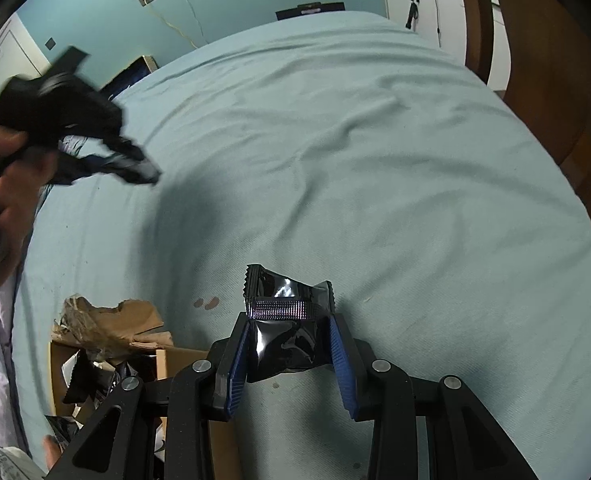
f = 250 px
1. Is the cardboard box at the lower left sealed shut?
No, it is open.
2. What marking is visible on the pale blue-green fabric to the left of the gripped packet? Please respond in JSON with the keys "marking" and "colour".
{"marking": "small spots or stains", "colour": "reddish-brown"}
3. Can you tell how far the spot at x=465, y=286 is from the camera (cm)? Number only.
15
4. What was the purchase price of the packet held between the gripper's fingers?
The photo cannot show its price.
